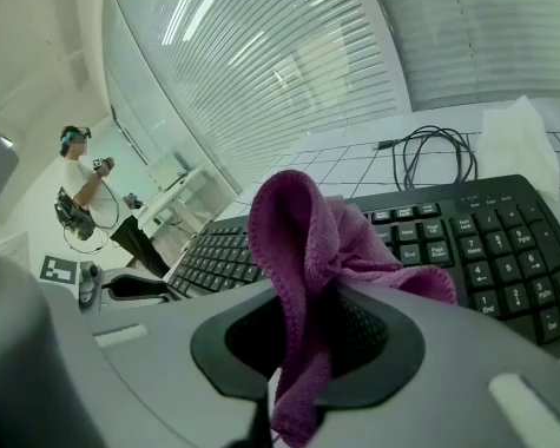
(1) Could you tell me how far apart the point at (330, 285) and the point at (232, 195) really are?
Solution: 1.340 metres
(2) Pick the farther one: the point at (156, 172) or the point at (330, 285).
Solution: the point at (156, 172)
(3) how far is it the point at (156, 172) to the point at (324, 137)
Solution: 1.602 metres
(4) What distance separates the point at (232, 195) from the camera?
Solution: 1.350 metres
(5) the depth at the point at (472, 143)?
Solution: 0.133 metres
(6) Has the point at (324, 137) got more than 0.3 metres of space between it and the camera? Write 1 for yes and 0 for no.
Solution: 1
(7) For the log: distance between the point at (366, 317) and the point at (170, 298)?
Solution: 0.299 metres
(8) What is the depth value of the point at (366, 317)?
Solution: 0.068 metres
